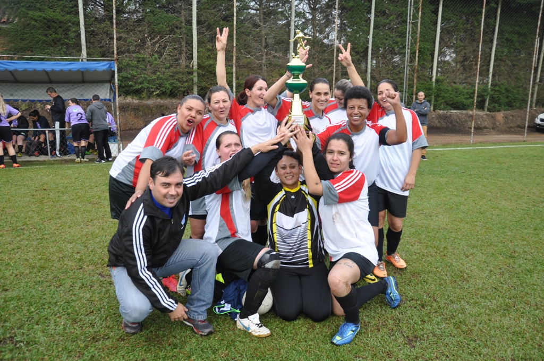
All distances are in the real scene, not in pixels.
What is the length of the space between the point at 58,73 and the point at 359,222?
1113 cm

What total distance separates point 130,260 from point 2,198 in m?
4.74

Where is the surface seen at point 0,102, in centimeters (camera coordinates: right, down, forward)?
(-609, -174, 853)

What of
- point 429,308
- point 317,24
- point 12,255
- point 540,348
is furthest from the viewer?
point 317,24

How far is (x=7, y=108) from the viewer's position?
925 cm

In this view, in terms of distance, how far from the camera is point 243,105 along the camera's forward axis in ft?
13.7

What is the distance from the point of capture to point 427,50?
1880cm

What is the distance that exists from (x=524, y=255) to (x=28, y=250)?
523cm

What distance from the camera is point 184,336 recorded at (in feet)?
8.65

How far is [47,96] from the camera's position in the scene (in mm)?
11766

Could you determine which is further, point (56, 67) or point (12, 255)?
point (56, 67)

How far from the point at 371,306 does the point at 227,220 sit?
1352 millimetres

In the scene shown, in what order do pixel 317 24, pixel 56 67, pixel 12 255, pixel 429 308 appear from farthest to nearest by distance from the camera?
pixel 317 24
pixel 56 67
pixel 12 255
pixel 429 308

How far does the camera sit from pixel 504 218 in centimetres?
531

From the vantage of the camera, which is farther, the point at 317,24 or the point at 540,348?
the point at 317,24

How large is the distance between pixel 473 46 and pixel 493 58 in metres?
1.16

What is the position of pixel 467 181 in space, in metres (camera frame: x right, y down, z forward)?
(3.96, 0.03, 7.71)

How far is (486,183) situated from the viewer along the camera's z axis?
24.8ft

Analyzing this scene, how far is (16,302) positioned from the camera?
2973mm

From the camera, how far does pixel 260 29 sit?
44.4 feet

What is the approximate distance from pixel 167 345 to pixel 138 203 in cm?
97

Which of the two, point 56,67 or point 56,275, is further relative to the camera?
point 56,67

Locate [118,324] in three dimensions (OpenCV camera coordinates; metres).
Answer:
(-1.11, 1.05, 2.76)
